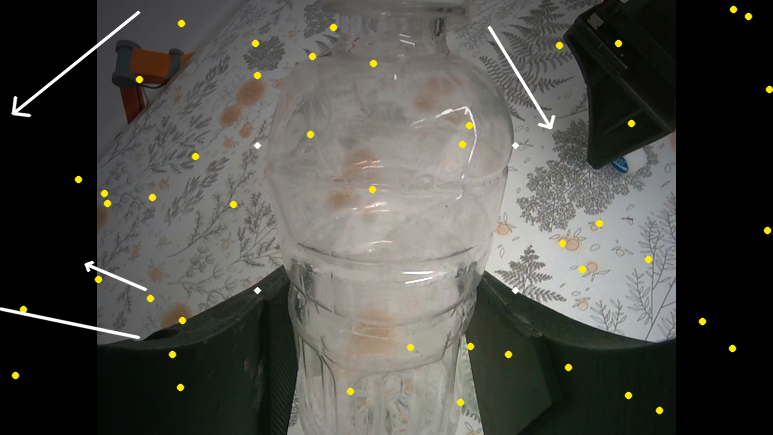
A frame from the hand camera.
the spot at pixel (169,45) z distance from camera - 20.6 inches
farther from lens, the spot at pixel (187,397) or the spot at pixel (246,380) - The spot at pixel (246,380)
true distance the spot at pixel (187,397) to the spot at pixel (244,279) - 13.8 inches
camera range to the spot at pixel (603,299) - 12.0 inches
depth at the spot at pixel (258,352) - 3.6 inches
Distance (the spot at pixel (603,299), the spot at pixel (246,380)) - 12.1 inches
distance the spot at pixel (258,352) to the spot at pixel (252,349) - 0.2 inches
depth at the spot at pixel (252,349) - 3.4 inches
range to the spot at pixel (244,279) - 15.2 inches
